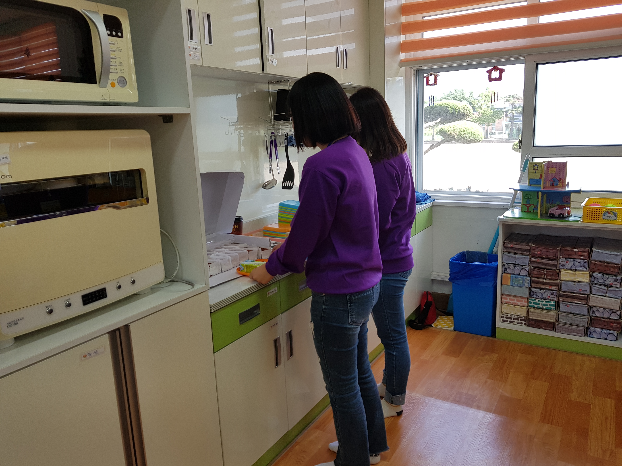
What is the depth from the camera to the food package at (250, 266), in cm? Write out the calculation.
Edges: (236, 271), (267, 259)
Physical span parallel to the image plane ≈ 13.3 cm
Apparent span = √((267 - 236)² + (271 - 259)²) = 33 px
Focal length ≈ 470 px
Depth = focal length · physical span / apparent span = 470 · 13.3 / 33 = 189.4 cm
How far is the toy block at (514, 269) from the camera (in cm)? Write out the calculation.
Edges: (502, 267), (528, 271)
Physical span parallel to the image plane ≈ 18.1 cm
Apparent span = √((528 - 502)² + (271 - 267)²) = 26 px
Depth = focal length · physical span / apparent span = 470 · 18.1 / 26 = 327.2 cm
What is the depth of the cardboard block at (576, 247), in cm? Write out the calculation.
Edges: (559, 247), (591, 247)
Physical span parallel to the image plane ≈ 20.1 cm
Apparent span = 591 - 559 = 32 px
Depth = focal length · physical span / apparent span = 470 · 20.1 / 32 = 295.2 cm
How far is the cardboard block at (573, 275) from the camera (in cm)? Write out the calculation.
Edges: (560, 274), (590, 276)
Physical span parallel to the image plane ≈ 18.5 cm
Apparent span = √((590 - 560)² + (276 - 274)²) = 30 px
Depth = focal length · physical span / apparent span = 470 · 18.5 / 30 = 289.8 cm
